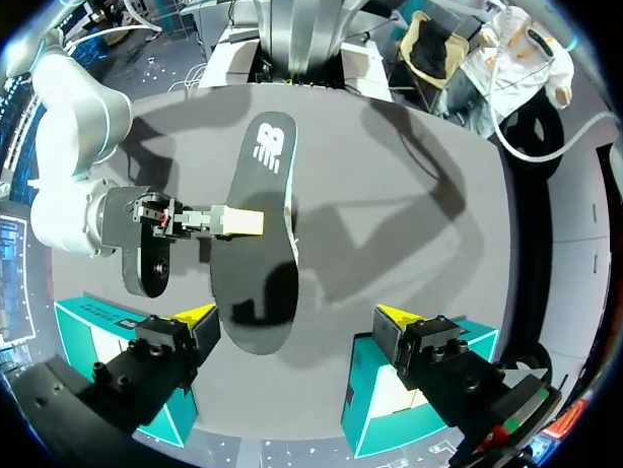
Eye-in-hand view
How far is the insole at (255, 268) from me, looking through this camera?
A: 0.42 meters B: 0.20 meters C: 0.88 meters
B
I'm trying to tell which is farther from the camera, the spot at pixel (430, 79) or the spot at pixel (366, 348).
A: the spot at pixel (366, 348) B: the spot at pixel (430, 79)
B
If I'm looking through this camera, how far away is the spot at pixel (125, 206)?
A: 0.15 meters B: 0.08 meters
A
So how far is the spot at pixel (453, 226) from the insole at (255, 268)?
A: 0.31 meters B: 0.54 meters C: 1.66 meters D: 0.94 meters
B
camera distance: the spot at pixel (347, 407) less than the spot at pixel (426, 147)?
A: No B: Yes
B
